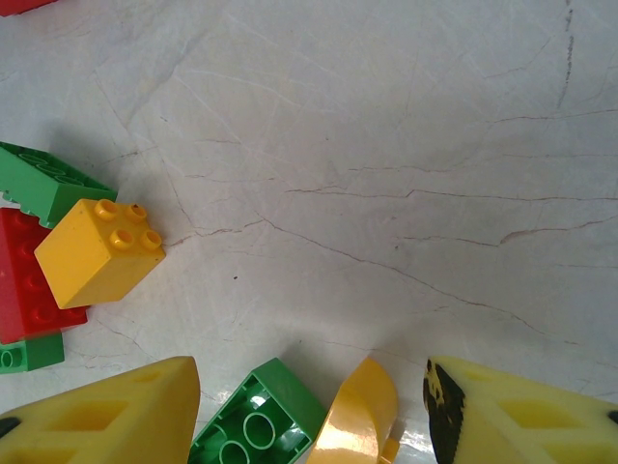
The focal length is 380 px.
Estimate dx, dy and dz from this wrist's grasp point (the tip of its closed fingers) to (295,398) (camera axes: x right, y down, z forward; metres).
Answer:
(-0.005, 0.025, 0.046)

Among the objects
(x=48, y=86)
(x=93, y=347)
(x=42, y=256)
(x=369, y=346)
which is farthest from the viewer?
(x=48, y=86)

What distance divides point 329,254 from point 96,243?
9.6 centimetres

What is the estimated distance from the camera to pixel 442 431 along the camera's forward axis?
82 mm

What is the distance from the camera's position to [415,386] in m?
0.135

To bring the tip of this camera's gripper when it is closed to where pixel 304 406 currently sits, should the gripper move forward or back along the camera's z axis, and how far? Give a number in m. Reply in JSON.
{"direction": "forward", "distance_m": 0.046}

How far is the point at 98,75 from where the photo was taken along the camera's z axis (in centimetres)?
20.5

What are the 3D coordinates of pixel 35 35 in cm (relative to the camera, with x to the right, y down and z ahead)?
(-16.3, -12.0, 22.7)

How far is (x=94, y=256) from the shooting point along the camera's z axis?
0.156m

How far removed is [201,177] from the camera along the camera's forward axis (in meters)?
0.175

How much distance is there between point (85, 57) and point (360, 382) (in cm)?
22.0

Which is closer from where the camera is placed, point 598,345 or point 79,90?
point 598,345

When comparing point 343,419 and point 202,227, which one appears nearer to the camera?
point 343,419

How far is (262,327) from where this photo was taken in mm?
160

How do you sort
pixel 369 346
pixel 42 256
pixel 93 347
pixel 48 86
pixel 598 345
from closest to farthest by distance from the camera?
1. pixel 598 345
2. pixel 369 346
3. pixel 42 256
4. pixel 93 347
5. pixel 48 86

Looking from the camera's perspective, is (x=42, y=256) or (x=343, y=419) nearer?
(x=343, y=419)

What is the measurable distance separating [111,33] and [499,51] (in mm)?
191

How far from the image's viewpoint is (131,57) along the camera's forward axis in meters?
0.196

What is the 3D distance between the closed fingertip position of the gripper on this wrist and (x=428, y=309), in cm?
6.0

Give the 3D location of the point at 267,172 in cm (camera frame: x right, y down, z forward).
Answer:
(-1.6, -2.6, 16.2)

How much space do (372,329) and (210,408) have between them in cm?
8.4

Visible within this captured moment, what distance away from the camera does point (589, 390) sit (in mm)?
115

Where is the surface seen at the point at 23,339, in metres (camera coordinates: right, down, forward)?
(-0.138, 0.052, 0.185)

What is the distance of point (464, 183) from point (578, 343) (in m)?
0.061

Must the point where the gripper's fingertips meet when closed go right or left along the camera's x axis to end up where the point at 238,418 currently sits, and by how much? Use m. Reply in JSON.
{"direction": "left", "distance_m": 0.027}

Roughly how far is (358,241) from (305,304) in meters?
0.033

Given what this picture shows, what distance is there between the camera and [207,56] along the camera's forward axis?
0.177 meters
